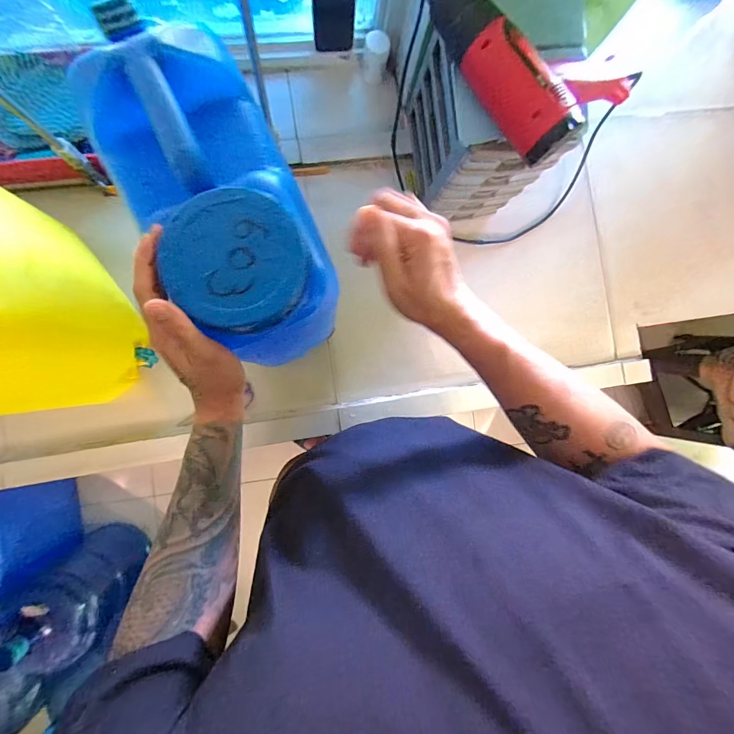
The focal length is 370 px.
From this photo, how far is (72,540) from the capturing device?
3.903ft

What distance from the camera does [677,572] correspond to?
7.31 inches

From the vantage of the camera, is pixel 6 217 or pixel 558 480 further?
pixel 6 217

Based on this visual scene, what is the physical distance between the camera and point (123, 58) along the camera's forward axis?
1.011ft

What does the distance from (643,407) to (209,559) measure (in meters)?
1.586

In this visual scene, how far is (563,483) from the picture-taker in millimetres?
281

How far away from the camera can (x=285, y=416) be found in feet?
2.388

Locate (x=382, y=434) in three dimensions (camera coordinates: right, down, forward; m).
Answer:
(0.018, 0.081, 0.453)

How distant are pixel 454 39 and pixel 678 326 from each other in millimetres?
1526

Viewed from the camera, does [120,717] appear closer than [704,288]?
Yes

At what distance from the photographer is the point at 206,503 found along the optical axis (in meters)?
0.336

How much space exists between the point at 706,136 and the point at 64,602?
6.144ft

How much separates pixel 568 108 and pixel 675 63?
32.49 inches

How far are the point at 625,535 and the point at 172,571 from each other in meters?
0.334

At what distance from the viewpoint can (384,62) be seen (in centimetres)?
71.0

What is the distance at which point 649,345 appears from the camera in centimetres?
161.1

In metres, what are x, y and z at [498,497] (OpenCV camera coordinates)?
(0.098, 0.097, 0.280)

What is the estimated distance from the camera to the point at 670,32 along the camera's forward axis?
2.834 feet

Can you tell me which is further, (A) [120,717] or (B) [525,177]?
(B) [525,177]

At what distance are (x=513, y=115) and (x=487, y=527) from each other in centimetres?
45.0

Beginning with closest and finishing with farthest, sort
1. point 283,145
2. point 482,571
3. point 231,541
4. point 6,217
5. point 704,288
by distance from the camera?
point 482,571 < point 231,541 < point 6,217 < point 283,145 < point 704,288

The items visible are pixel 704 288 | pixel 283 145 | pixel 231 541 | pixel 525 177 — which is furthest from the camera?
pixel 704 288

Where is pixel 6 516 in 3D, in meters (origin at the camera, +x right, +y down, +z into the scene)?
(-0.920, 0.382, 0.953)
